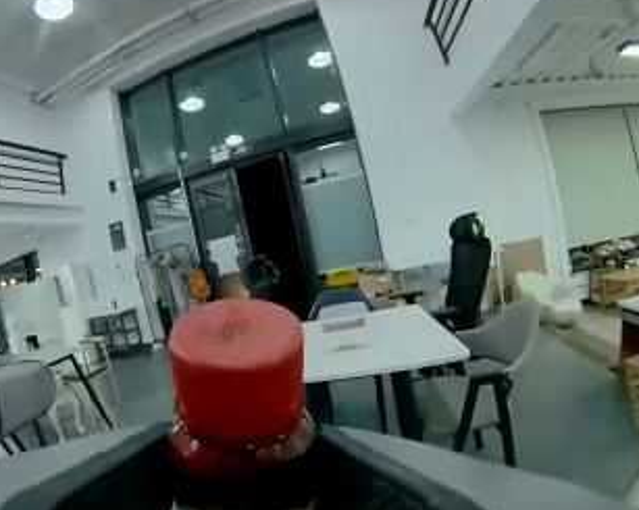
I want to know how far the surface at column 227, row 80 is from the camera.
~4.30m
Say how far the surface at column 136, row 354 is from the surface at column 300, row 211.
~3.28m
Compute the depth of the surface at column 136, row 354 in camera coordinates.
~4.08m
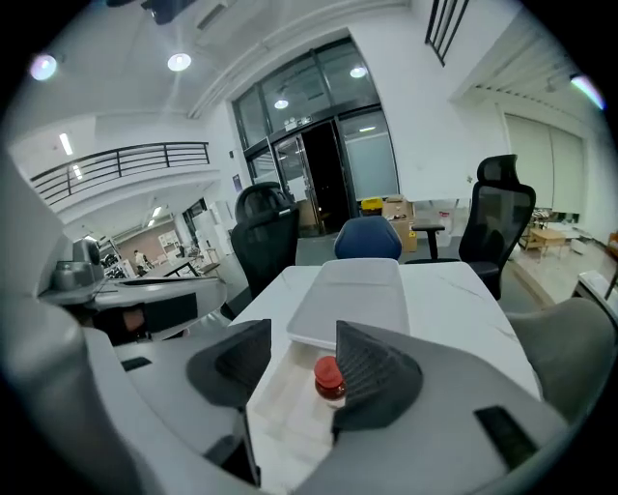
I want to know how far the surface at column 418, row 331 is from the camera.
~0.23m
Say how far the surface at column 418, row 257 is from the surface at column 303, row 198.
~2.64m
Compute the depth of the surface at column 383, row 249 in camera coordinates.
~0.83m
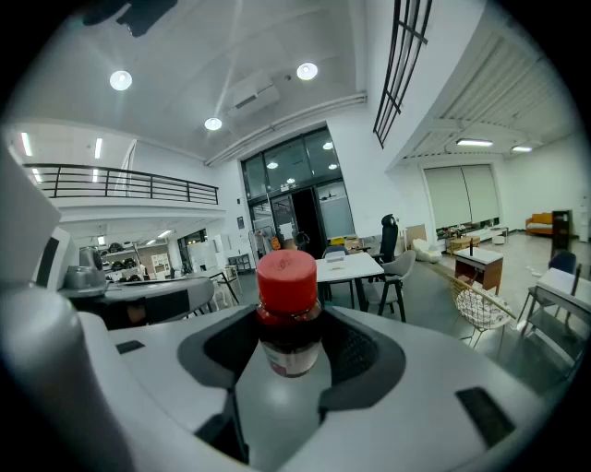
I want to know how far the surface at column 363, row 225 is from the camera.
~3.70m
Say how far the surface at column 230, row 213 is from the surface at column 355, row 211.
~4.37m
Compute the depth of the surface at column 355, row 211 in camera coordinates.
~3.74m
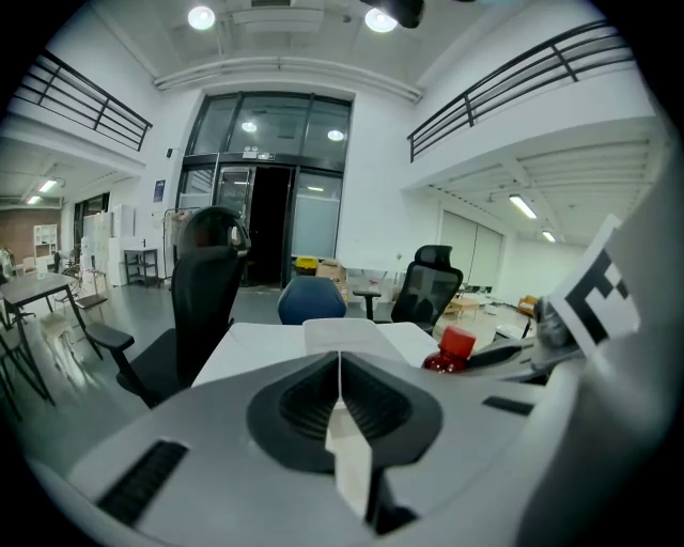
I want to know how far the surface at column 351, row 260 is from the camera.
~3.14m
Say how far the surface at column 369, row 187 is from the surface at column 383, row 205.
~0.45m
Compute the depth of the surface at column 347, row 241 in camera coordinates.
~3.07m
